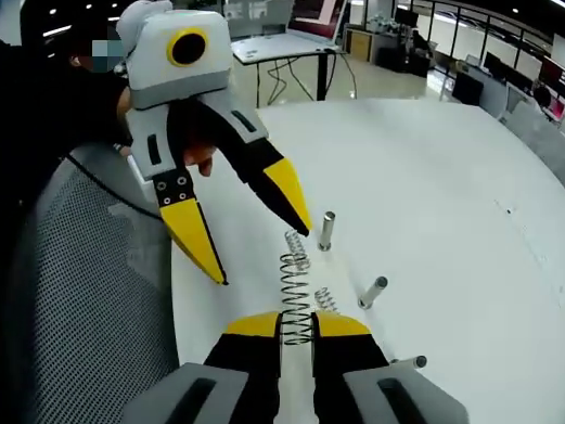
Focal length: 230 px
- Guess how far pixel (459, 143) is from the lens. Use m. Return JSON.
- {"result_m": 0.46}
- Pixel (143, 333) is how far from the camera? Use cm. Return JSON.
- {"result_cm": 20}
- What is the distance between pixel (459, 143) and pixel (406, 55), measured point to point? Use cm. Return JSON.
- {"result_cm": 437}
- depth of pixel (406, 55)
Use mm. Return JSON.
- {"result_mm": 3197}
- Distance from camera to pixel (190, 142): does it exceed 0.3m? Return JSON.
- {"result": false}
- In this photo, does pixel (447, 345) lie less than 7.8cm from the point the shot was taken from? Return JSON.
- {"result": false}
